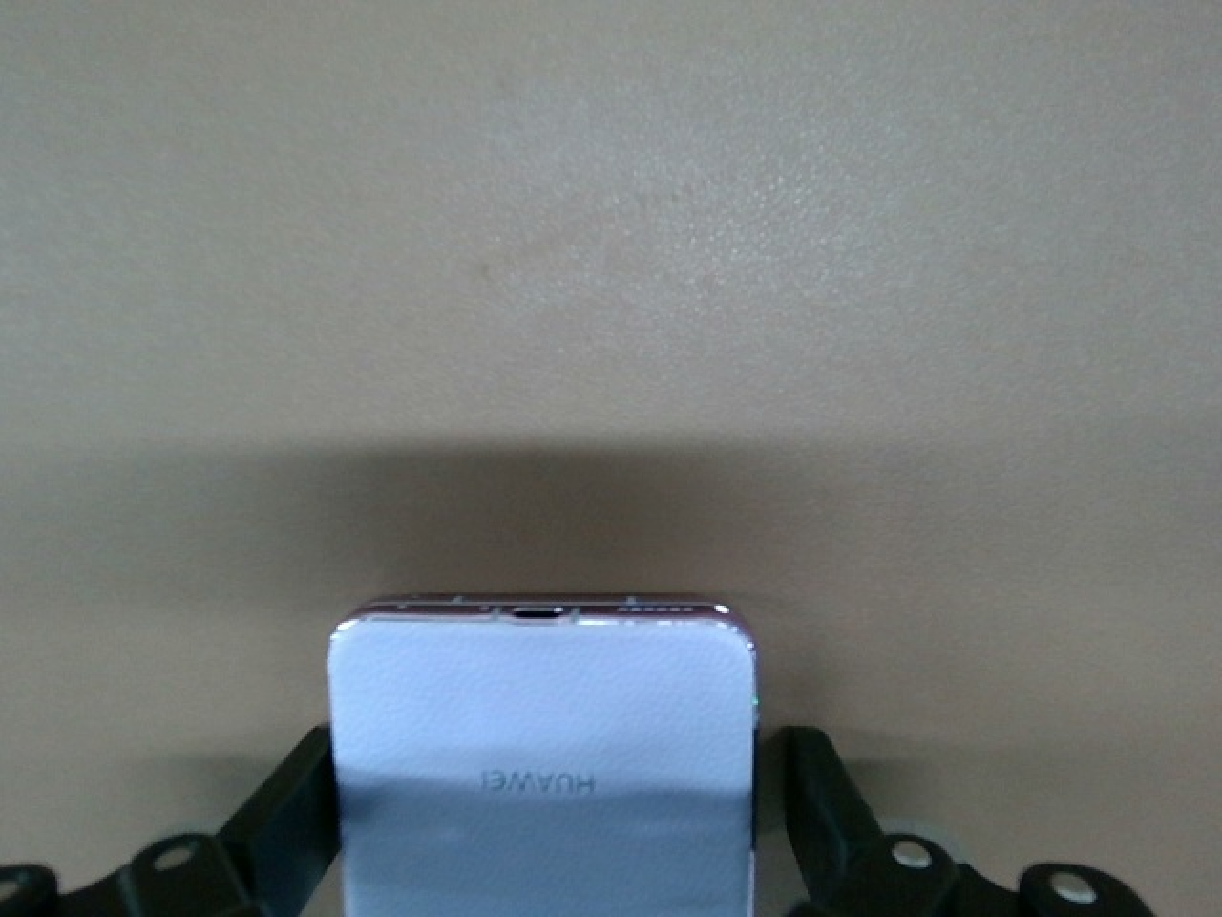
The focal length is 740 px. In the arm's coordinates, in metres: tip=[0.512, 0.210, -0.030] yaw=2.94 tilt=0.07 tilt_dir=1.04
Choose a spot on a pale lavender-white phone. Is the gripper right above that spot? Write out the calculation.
Pale lavender-white phone: at (545, 755)
Where the gripper would land: (570, 746)
Offset right in the picture: about -0.001 m
Offset up in the picture: about 0.019 m
Picture right, in the arm's axes = (cos(yaw), sin(yaw)) = (cos(2.94), sin(2.94)) = (-0.980, 0.200)
Picture up, in the arm's axes = (-sin(yaw), cos(yaw)) = (-0.200, -0.980)
Move = offset right * picture right + offset up * picture up = -0.001 * (-0.980, 0.200) + 0.019 * (-0.200, -0.980) = (-0.003, -0.019) m
Goal = tip + move = (0.512, 0.210) + (-0.003, -0.019) = (0.509, 0.191) m
Distance to move = sqrt((-0.003)^2 + (-0.019)^2) = 0.019 m
Lined up (within 0.02 m)? 0.019 < 0.02, so yes
